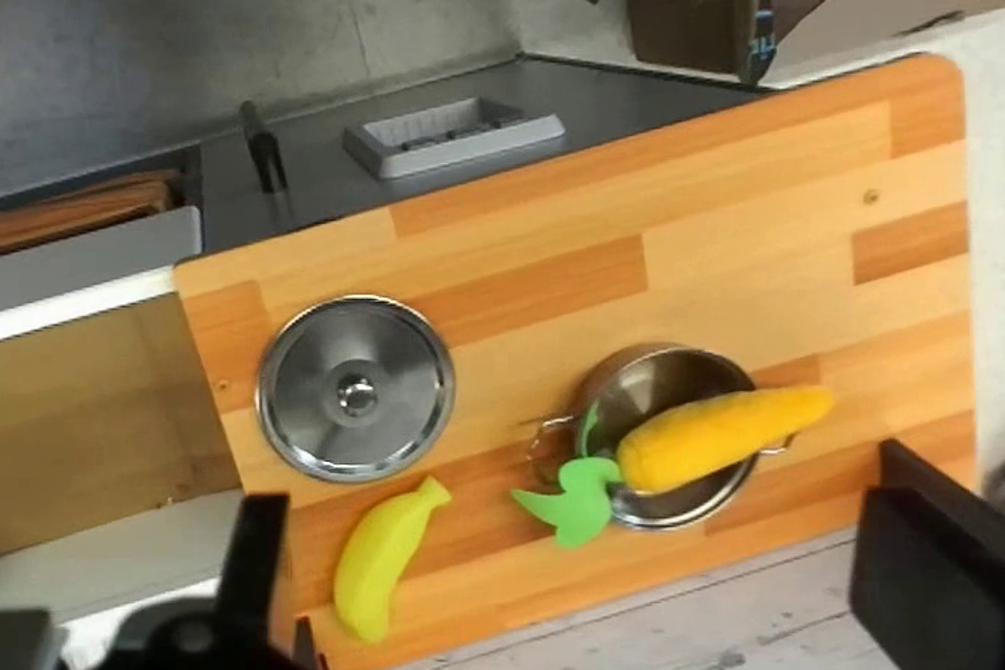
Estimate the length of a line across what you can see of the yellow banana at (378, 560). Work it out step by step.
True size ≈ 7.9 cm
Edges: (346, 629), (413, 489)
Apparent size = sqrt((413 - 346)^2 + (629 - 489)^2) = 155 px
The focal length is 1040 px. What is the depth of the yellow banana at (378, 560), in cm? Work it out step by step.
Depth = focal length * true size / apparent size = 1040 * 7.9 / 155 = 53.0 cm
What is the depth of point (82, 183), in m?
0.952
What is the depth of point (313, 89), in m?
1.023
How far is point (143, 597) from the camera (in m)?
0.527
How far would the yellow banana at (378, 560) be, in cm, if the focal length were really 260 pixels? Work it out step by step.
Depth = focal length * true size / apparent size = 260 * 7.9 / 155 = 13.3 cm
